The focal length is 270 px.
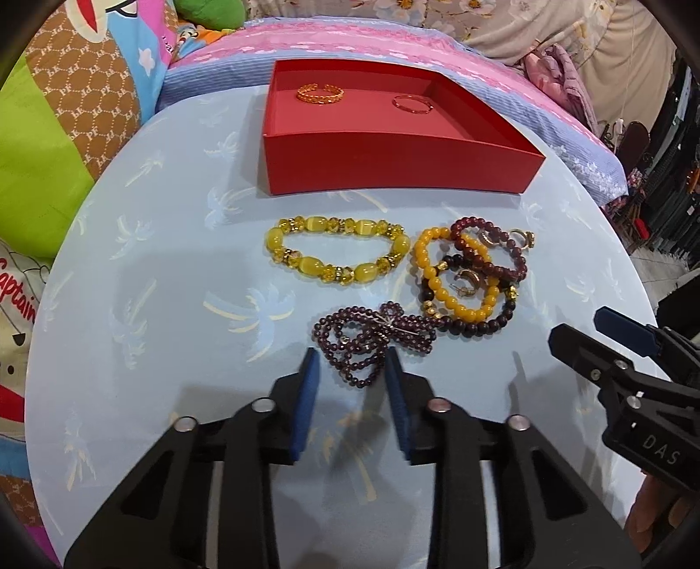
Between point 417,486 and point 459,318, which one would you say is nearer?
point 417,486

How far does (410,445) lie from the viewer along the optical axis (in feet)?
0.215

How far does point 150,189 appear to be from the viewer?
17.6cm

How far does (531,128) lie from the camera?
41.3cm

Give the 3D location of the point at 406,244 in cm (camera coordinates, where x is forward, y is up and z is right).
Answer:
(16.0, 2.4, 3.4)

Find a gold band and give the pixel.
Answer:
(320, 93)

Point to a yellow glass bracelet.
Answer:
[337, 255]

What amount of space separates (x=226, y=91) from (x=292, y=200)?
299mm

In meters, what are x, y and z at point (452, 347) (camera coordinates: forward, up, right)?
(0.138, -0.035, 0.057)

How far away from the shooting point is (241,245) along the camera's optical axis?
0.156 m

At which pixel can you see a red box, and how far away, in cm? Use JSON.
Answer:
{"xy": [394, 164], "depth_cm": 17.4}

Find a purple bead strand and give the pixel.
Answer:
[372,342]

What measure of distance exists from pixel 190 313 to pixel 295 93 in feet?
1.015

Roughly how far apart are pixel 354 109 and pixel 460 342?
0.278 metres

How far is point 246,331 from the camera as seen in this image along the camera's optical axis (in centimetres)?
13.0

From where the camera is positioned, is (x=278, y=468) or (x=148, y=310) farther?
(x=148, y=310)

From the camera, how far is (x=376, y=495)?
9.6 cm

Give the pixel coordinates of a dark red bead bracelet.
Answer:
(495, 250)

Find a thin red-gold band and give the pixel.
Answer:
(412, 104)

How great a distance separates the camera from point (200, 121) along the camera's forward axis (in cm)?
24.0

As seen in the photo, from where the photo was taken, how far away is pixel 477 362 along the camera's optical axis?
13.5 cm

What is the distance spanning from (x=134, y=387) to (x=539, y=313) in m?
0.258

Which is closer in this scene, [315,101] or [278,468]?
[278,468]
